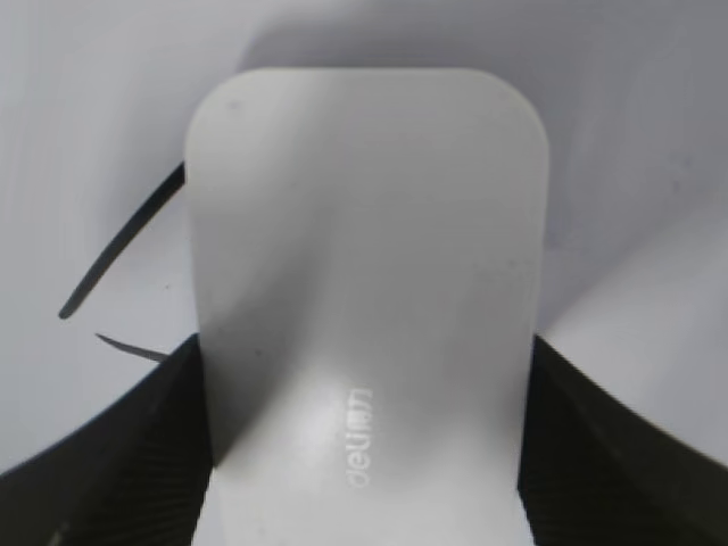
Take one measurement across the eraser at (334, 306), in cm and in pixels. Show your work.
Actual size ≈ 6.1 cm
Edges: (197, 306), (536, 306)
Apparent size = 536 - 197 = 339 px
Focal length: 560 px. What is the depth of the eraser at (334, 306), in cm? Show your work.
Depth = focal length · actual size / apparent size = 560 · 6.1 / 339 = 10.1 cm
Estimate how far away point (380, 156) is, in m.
0.094
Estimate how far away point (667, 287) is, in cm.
14.0
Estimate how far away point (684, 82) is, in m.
0.123
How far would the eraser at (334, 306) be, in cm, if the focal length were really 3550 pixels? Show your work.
Depth = focal length · actual size / apparent size = 3550 · 6.1 / 339 = 63.9 cm
